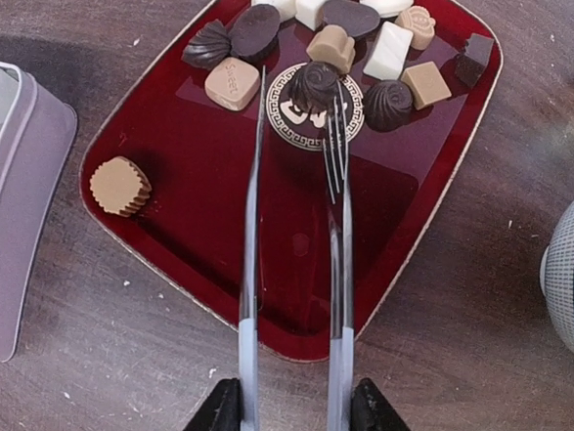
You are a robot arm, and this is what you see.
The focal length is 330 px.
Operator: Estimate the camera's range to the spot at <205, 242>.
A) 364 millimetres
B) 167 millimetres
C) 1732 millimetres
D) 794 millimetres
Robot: B
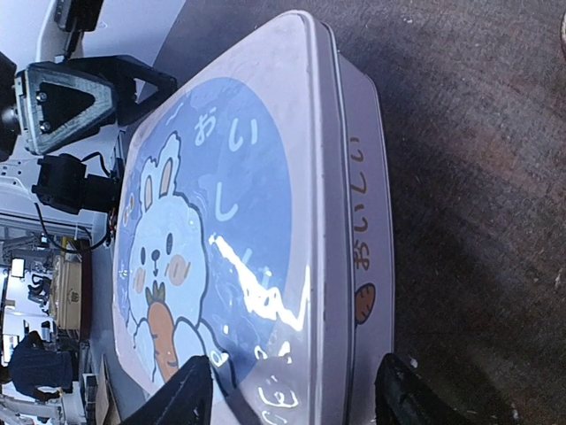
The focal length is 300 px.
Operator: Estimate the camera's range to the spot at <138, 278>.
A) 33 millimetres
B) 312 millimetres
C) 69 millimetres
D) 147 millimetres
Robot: D
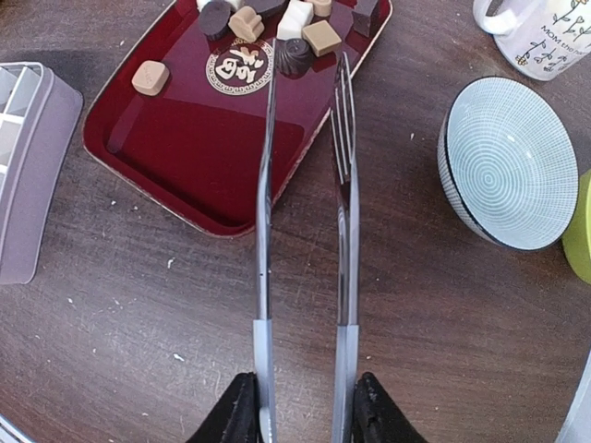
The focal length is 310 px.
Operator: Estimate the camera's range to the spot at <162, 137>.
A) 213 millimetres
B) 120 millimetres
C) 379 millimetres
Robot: A
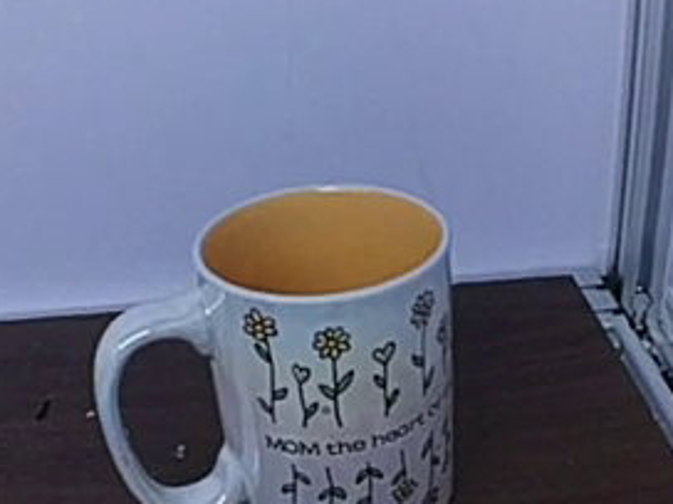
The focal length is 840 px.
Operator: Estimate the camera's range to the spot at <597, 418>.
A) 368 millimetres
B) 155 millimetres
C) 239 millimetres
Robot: A
